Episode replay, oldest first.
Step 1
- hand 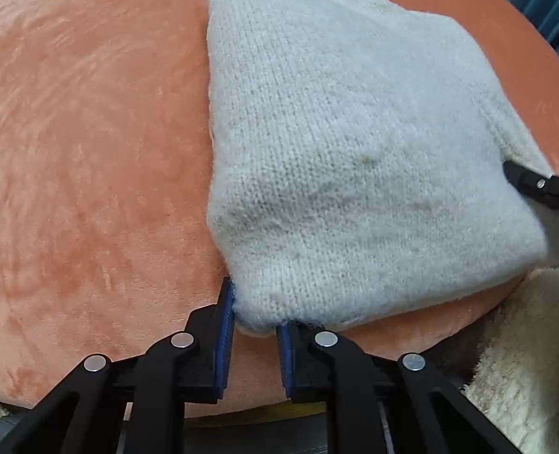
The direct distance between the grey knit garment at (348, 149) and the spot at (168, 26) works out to 9.0 inches.
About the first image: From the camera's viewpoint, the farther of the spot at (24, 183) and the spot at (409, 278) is the spot at (24, 183).
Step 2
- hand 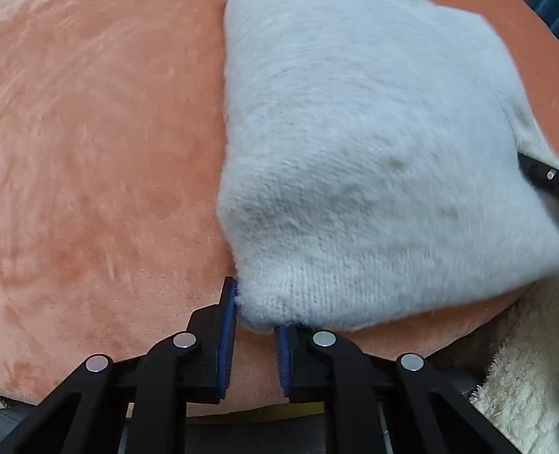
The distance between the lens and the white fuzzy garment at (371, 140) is 3.8 inches.
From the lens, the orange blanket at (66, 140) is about 5.8 inches away.
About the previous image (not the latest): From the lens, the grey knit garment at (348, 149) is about 4.1 inches away.
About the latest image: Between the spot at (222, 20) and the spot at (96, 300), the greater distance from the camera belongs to the spot at (222, 20).
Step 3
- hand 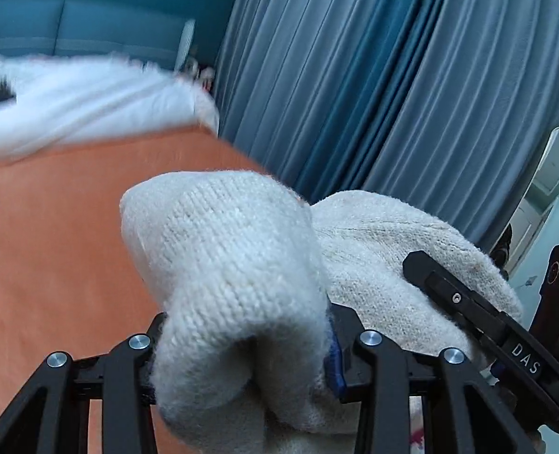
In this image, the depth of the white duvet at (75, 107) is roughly 33.7 inches.
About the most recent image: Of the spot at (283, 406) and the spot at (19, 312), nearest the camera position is the spot at (283, 406).
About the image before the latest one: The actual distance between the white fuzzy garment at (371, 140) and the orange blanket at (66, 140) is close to 7.1 inches.
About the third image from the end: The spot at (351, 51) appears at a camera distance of 5.1 inches.
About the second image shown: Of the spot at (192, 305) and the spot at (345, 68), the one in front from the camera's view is the spot at (345, 68).
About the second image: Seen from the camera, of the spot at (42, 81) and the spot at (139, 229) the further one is the spot at (42, 81).
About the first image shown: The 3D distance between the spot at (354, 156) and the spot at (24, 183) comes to 8.4 inches.
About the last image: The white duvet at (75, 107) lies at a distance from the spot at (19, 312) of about 34.2 inches.
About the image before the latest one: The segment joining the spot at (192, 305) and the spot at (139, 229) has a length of 1.9 inches.
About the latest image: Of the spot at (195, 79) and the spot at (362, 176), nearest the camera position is the spot at (362, 176).
